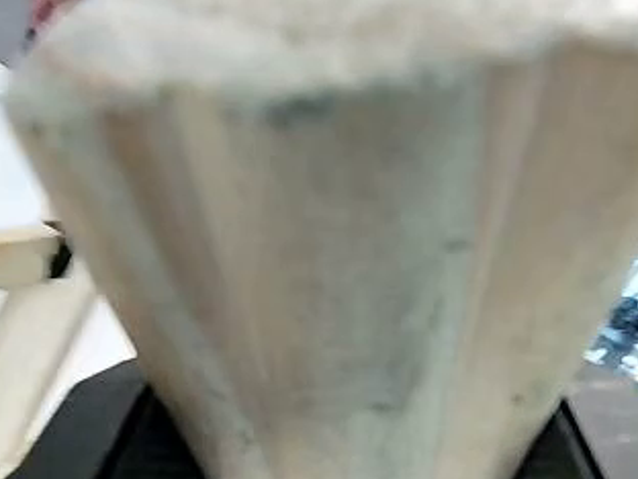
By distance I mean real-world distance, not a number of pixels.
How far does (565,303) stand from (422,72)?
1.02 inches

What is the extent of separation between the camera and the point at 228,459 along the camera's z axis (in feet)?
0.24

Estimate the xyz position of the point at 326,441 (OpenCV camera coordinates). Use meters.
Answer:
(0.001, 0.022, 0.065)

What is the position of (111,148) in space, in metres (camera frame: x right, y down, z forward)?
(-0.016, -0.007, 0.050)

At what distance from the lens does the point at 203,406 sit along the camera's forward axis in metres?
0.07

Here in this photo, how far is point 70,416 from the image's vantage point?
0.07 metres

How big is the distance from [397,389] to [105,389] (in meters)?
0.04

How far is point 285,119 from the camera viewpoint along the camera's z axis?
1.78 inches

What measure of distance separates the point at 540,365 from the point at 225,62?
0.132 ft

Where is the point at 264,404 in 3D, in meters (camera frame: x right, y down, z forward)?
(-0.006, 0.017, 0.063)

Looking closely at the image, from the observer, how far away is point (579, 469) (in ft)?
0.19

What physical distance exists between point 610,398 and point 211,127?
5.1 centimetres

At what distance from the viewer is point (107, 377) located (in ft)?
0.24

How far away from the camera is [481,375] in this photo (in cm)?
5.9

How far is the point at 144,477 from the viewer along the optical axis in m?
0.07

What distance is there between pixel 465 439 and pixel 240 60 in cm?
4.5

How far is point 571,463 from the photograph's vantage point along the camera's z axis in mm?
59
